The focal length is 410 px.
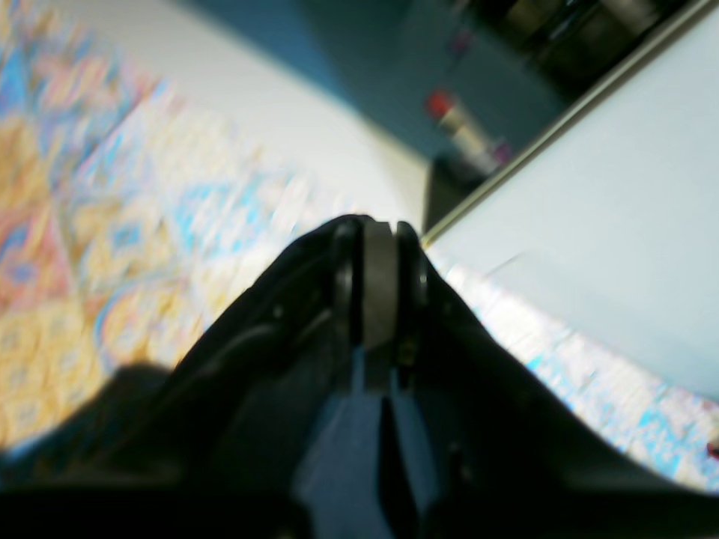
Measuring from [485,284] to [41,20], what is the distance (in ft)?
2.048

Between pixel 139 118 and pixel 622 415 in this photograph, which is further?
pixel 622 415

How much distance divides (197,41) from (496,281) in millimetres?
530

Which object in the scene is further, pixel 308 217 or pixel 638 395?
pixel 638 395

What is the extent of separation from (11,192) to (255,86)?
1.031 feet

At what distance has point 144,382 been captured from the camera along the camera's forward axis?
13.04 inches

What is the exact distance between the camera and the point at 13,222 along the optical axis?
1.139ft

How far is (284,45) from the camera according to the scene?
635 mm

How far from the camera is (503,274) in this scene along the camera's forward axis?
57.8cm

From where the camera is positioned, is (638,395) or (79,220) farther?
(638,395)

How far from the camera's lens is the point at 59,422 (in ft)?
0.968

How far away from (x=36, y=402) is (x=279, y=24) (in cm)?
61.3

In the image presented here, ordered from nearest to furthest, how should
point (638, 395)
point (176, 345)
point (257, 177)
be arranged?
point (176, 345)
point (257, 177)
point (638, 395)

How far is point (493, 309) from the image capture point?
572mm

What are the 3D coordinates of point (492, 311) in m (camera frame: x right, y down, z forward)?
(0.189, 0.060, 0.570)

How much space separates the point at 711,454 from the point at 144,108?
1.057m

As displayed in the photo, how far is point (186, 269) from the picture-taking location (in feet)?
1.295

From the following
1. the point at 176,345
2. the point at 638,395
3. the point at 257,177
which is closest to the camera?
the point at 176,345

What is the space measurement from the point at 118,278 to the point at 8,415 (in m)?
0.126

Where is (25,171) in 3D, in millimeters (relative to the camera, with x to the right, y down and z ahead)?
(-297, -88, 373)

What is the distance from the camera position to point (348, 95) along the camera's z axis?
0.646 meters

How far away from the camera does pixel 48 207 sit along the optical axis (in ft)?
1.203

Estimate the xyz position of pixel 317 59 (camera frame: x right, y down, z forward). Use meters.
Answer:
(-0.065, -0.336, 0.656)
